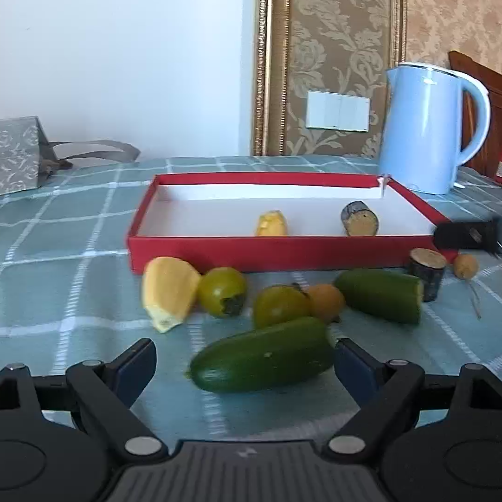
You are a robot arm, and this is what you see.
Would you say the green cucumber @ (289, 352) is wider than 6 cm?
no
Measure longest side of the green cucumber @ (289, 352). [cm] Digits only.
7.4
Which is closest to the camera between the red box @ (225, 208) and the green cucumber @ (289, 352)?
green cucumber
